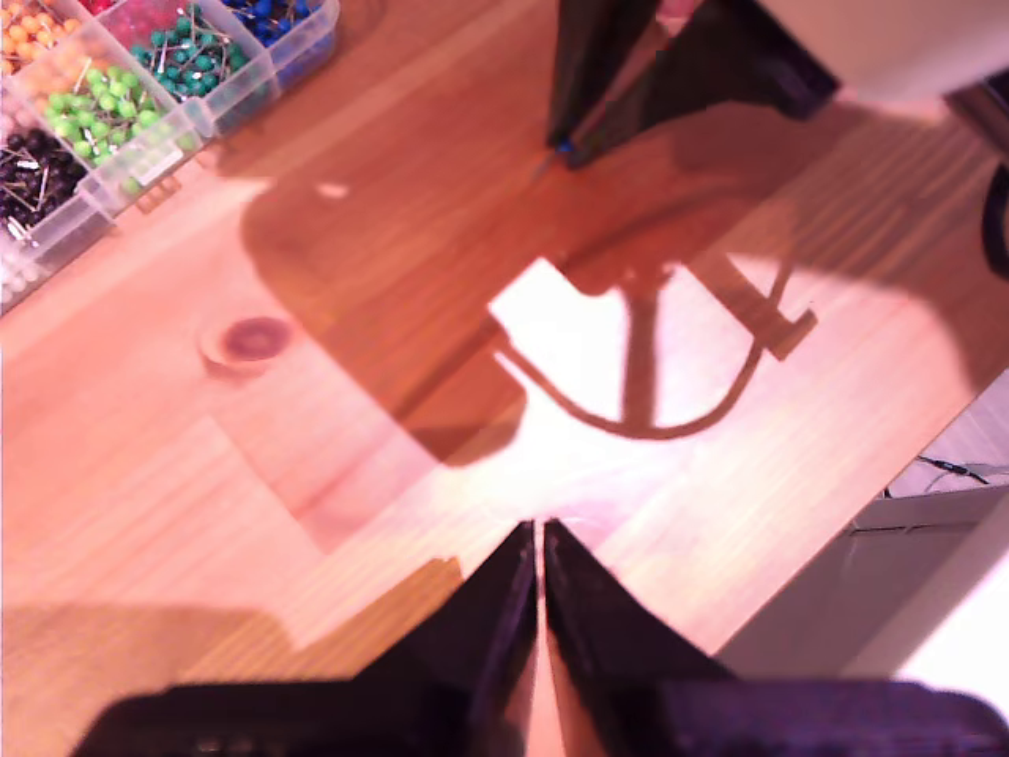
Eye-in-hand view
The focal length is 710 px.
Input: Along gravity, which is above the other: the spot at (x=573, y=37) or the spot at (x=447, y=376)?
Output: the spot at (x=573, y=37)
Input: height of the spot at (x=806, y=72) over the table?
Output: approx. 8.1 cm
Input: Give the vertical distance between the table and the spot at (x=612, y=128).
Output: approx. 2.7 cm
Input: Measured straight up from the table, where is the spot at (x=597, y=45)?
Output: approx. 4.1 cm
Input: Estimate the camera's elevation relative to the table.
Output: approx. 18.8 cm
